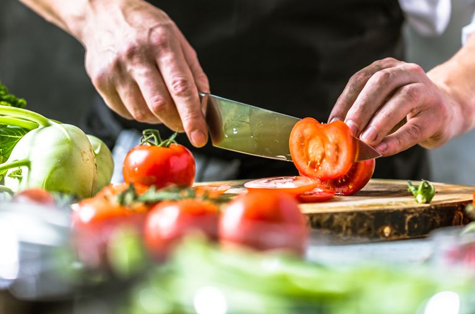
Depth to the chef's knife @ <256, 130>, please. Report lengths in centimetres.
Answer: Roughly 67.8 cm.
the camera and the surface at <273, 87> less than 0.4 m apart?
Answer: No.
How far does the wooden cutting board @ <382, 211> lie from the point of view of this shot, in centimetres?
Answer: Roughly 53.3 cm.
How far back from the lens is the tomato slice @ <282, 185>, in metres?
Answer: Roughly 0.598 m.
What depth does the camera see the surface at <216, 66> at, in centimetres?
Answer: Roughly 86.4 cm.
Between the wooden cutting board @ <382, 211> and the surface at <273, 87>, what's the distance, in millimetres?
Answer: Roughly 351 mm.
